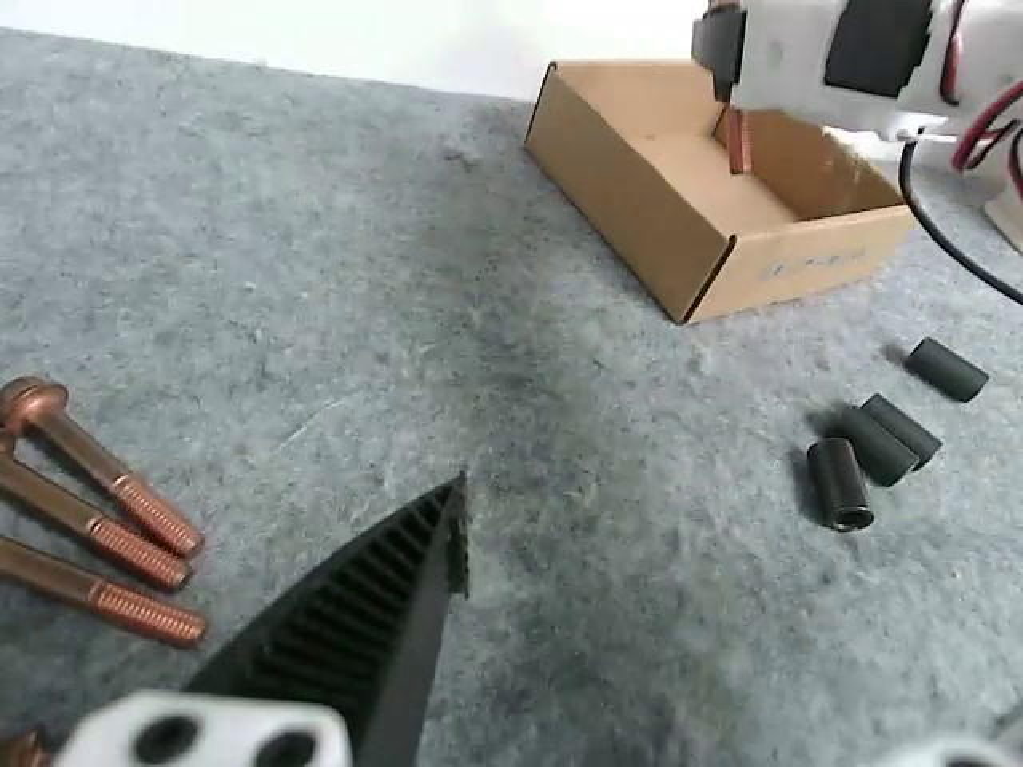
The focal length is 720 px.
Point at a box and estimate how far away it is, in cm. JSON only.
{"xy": [704, 240], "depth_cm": 32.2}
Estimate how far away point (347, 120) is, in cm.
38.9
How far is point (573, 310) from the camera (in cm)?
33.3
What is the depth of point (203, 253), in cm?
29.5
